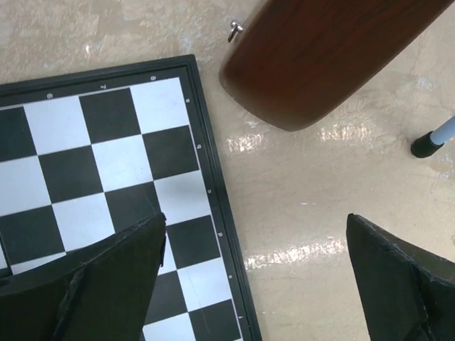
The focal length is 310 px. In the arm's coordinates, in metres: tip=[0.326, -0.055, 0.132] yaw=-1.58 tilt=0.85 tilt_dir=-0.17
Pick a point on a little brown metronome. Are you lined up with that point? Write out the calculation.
Little brown metronome: pixel (322, 53)
Where the gripper would land if lowered straight down: (234, 198)
Offset right in the image ≈ 0.030 m
Offset up in the image ≈ 0.079 m
Image right, in the arm's axes = (cos(yaw), sin(yaw)) = (cos(-1.58), sin(-1.58)) = (-0.009, -1.000)
Image up, in the arm's axes = (-sin(yaw), cos(yaw)) = (1.000, -0.009)
Move = offset right * image right + offset up * image up = 0.030 * (-0.009, -1.000) + 0.079 * (1.000, -0.009) = (0.079, -0.031) m
Goal = tip + move = (0.326, -0.055) + (0.079, -0.031) = (0.405, -0.086) m
Distance to move = sqrt(0.079^2 + (-0.031)^2) = 0.085 m
Lined up (within 0.02 m)? 0.085 >= 0.02, so no
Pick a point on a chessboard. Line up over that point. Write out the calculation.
Chessboard: pixel (69, 175)
Where the gripper would land if lowered straight down: (234, 198)
Offset right in the image ≈ -0.120 m
Offset up in the image ≈ 0.019 m
Image right, in the arm's axes = (cos(yaw), sin(yaw)) = (cos(-1.58), sin(-1.58)) = (-0.009, -1.000)
Image up, in the arm's axes = (-sin(yaw), cos(yaw)) = (1.000, -0.009)
Move = offset right * image right + offset up * image up = -0.120 * (-0.009, -1.000) + 0.019 * (1.000, -0.009) = (0.020, 0.120) m
Goal = tip + move = (0.326, -0.055) + (0.020, 0.120) = (0.346, 0.065) m
Distance to move = sqrt(0.020^2 + 0.120^2) = 0.122 m
Already lined up (within 0.02 m)? 0.122 >= 0.02, so no
